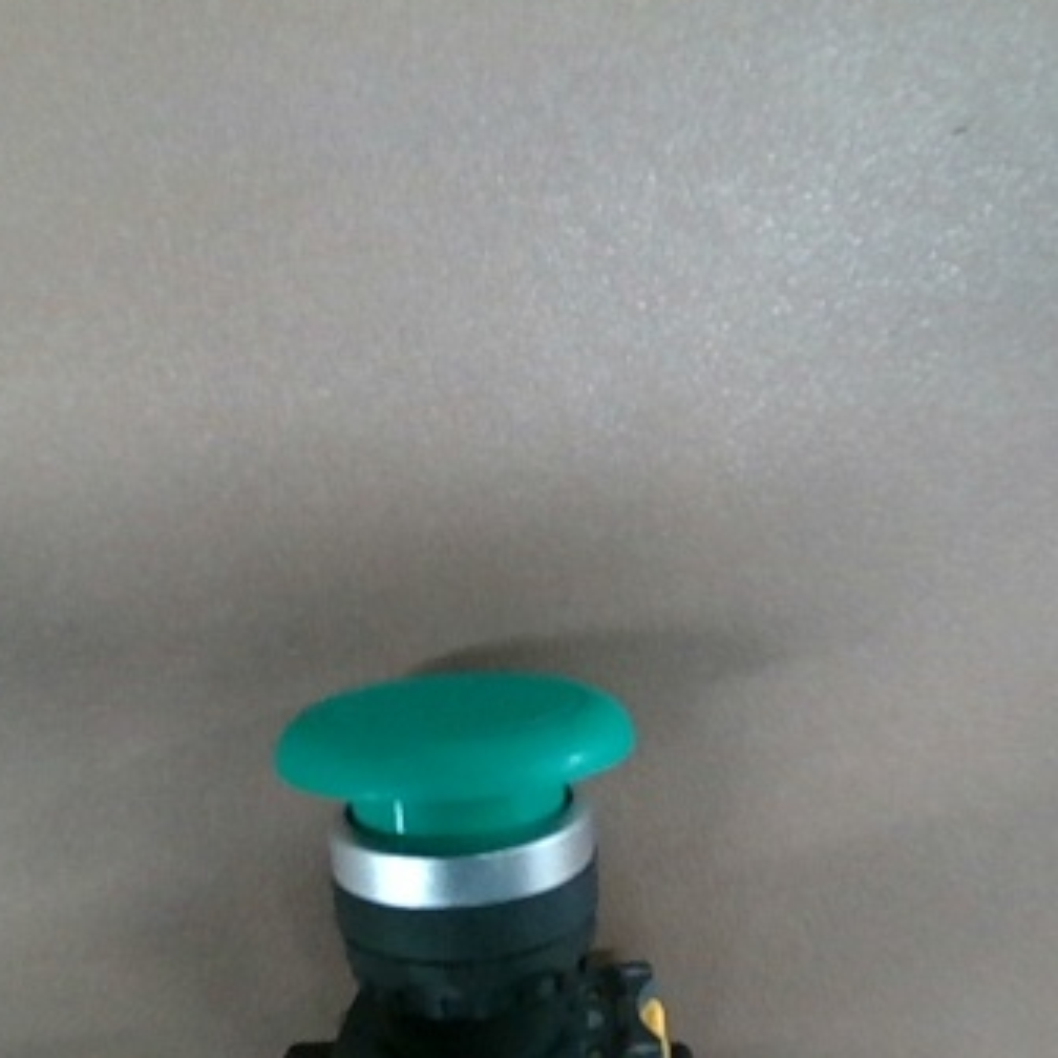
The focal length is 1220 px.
Prompt: How far away does the green cap at 445,760 sit from the point where this was shot?
Response: Somewhere near 126 mm.

Prompt: How much does the green cap at 445,760 measure along its longest side?
Response: It's about 37 mm long.

